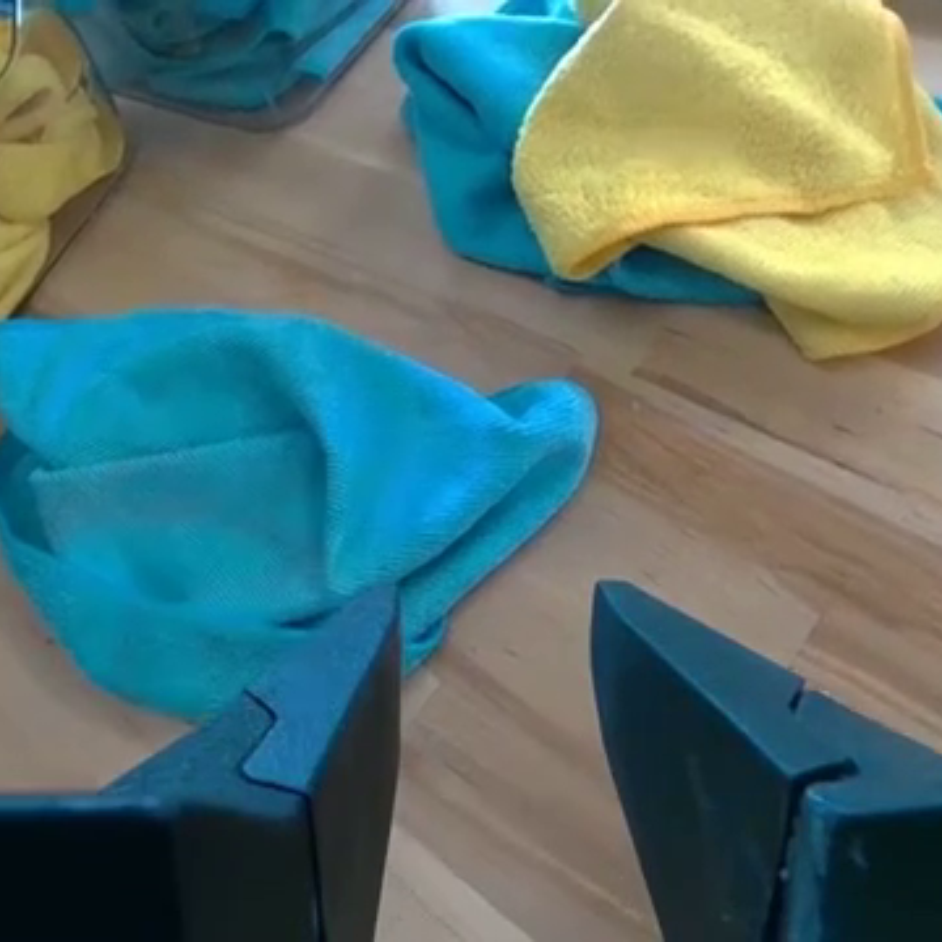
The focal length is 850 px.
- camera range to the loose teal towel at (239, 498): 12.2in
- the loose teal towel at (239, 498) left-right relation to gripper: left
